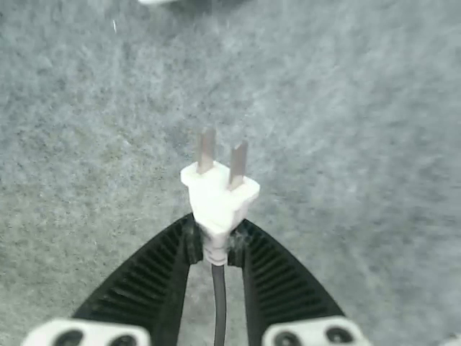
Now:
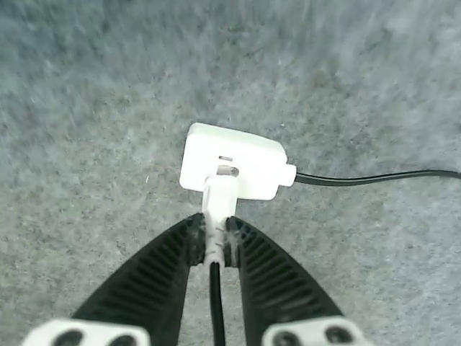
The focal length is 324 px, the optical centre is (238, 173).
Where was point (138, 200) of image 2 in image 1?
[118, 62]
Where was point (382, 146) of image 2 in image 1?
out of view
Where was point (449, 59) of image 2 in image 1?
out of view
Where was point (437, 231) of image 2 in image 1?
out of view
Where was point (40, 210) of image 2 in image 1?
[32, 116]
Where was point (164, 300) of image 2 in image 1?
on the gripper
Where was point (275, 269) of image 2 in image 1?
on the gripper
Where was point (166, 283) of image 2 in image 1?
on the gripper
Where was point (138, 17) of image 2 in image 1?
out of view
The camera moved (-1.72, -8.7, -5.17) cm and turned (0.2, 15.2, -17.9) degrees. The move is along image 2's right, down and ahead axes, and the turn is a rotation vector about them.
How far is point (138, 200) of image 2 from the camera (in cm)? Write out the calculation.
In image 1: (118, 62)
Lens distortion: small
Without the rotation = (118, 62) rotated by (-0.2, -15.2, 17.9) degrees = (57, -1)
Shift in y = -1 - 200 = -201 px
Pixels from centre = -1 - 173 = -174 px
Depth = (focal length · move down - pixels from centre · move ahead) / shift = (324 · (-8.7) - (-174) · (-5.17)) / (-201) = (-2818.8 - 899.58) / (-201) = -3718.38 / (-201) = 18.5 cm
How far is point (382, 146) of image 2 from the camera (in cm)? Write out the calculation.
In image 1: out of view, so can't triangulate
Estimated depth ≈ 17.4 cm
